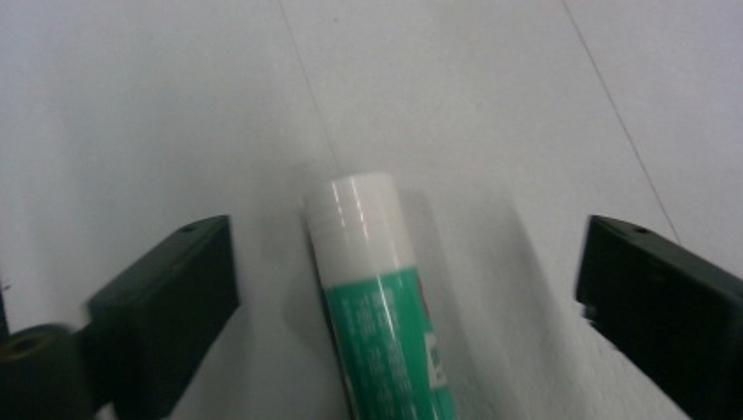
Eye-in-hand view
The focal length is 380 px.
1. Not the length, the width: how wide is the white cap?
The breadth of the white cap is about 1.0 inches.
